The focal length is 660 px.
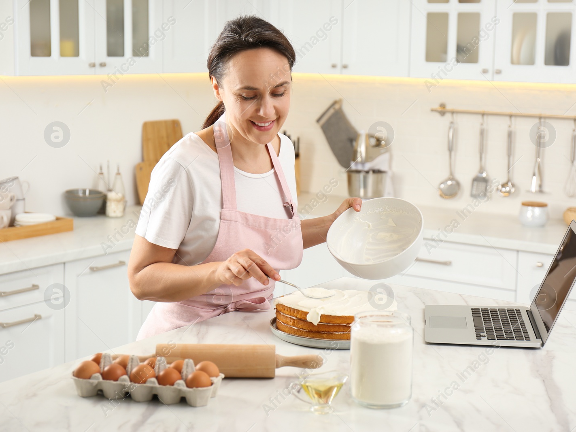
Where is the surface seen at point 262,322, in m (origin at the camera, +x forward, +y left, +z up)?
(1.53, 0.06, -0.25)

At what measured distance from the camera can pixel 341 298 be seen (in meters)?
1.47

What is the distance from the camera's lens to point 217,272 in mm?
1357

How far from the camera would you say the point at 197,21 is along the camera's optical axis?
3.37 m

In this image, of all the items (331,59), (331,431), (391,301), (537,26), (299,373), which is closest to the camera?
(331,431)

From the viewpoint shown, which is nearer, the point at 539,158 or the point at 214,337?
the point at 214,337

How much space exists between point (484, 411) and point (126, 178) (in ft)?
9.09

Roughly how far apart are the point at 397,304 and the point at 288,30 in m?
2.27

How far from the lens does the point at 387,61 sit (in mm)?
3300

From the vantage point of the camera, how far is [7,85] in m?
2.91

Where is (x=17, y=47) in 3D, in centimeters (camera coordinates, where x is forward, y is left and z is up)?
(260, 105, 65)

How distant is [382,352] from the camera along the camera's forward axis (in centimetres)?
111

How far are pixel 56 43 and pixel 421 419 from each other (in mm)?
2282

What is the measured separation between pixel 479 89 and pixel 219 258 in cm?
223

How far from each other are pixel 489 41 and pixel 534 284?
112 centimetres

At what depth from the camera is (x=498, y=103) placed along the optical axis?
11.0 feet

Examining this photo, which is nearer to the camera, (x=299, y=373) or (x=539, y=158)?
(x=299, y=373)

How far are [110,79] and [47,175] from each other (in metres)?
0.60

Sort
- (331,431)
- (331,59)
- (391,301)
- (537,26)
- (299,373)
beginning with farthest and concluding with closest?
(331,59) > (537,26) > (391,301) > (299,373) > (331,431)

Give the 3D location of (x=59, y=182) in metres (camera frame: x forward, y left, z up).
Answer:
(3.22, 1.10, 0.16)

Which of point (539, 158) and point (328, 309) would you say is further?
point (539, 158)

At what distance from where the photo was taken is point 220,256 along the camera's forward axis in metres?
1.64

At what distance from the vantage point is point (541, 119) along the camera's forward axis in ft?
10.6
